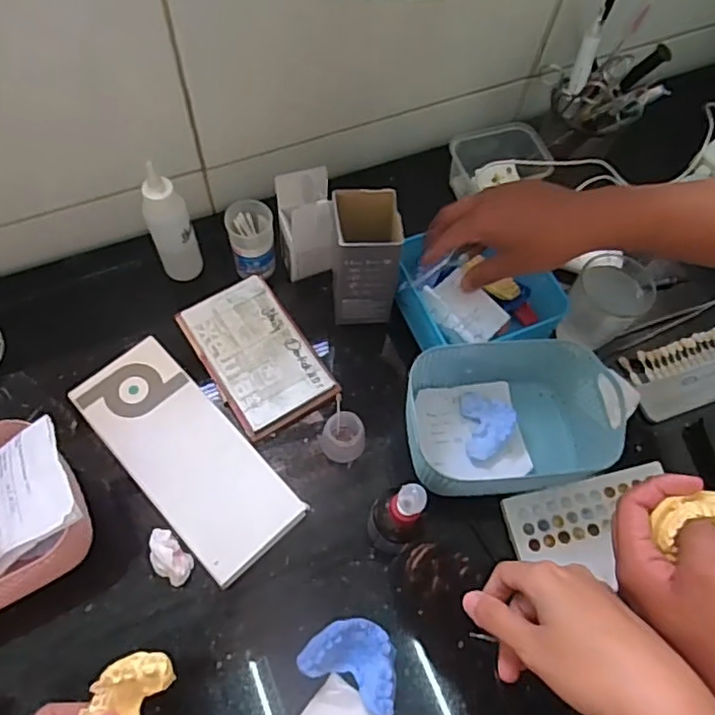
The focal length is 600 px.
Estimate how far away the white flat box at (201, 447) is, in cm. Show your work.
Edges: (104, 367), (265, 553)
Physical span ≈ 21.2 cm
Span in pixels = sqrt((265 - 104)^2 + (553 - 367)^2) = 246 px
Distance from the camera = focal length * physical span / span in pixels = 600 * 21.2 / 246 = 51.7 cm
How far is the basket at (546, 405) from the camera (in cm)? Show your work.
Edges: (406, 426), (636, 407)
Physical span ≈ 20.0 cm
Span in pixels = sqrt((636 - 406)^2 + (426 - 407)^2) = 231 px
Distance from the camera = focal length * physical span / span in pixels = 600 * 20.0 / 231 = 51.9 cm
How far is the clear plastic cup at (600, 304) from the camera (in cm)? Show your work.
Edges: (625, 257), (593, 351)
Physical span ≈ 9.2 cm
Span in pixels = sqrt((625 - 593)^2 + (351 - 257)^2) = 99 px
Distance from the camera = focal length * physical span / span in pixels = 600 * 9.2 / 99 = 55.8 cm
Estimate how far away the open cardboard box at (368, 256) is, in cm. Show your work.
Edges: (367, 189), (369, 324)
Physical span ≈ 12.2 cm
Span in pixels = sqrt((369 - 367)^2 + (324 - 189)^2) = 135 px
Distance from the camera = focal length * physical span / span in pixels = 600 * 12.2 / 135 = 54.2 cm
